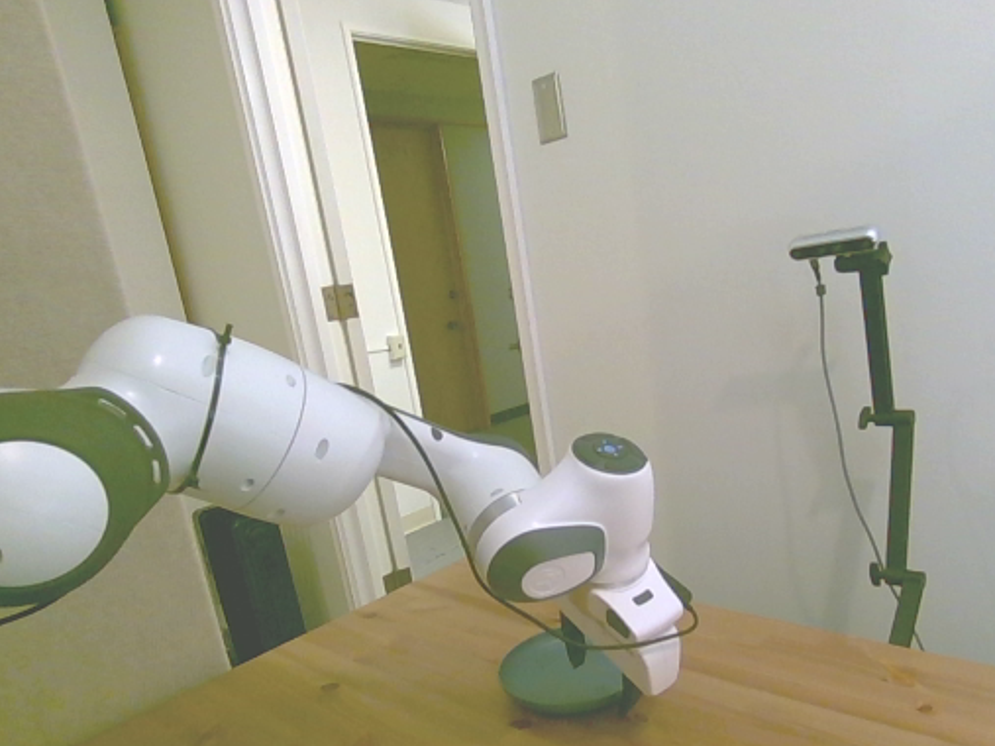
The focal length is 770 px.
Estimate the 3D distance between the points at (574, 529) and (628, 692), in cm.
25.2
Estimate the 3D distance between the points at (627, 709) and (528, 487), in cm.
31.3
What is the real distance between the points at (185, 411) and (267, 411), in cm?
4.6
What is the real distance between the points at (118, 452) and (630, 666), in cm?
52.6
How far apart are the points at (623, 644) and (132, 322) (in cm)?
51.8
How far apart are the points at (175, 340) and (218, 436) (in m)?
0.060
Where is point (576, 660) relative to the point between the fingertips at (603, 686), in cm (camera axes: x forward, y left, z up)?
1.3, 3.2, 2.7
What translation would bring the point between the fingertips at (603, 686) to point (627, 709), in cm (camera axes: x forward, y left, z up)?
-4.4, -2.5, -1.4
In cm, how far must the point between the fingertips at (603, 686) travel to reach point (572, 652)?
5.3
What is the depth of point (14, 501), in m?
0.343
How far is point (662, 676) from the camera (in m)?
0.754
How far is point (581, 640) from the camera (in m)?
0.898
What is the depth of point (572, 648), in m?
0.902
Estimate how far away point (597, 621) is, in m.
0.803
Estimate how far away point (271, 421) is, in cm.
47.4
